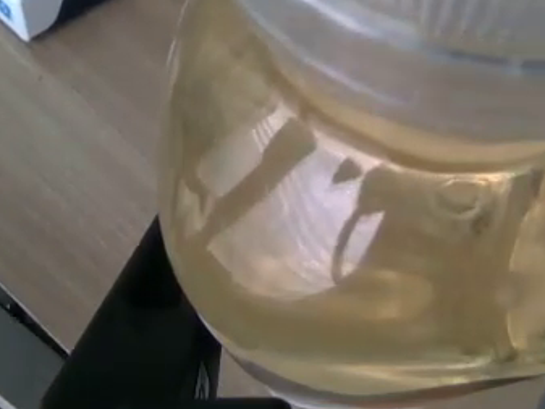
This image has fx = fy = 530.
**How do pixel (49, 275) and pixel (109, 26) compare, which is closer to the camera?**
pixel (49, 275)

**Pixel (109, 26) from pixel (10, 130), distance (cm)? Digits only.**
12.7

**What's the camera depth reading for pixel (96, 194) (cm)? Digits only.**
41.6

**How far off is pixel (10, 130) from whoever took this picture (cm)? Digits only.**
42.4

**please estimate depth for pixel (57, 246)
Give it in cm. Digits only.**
39.7

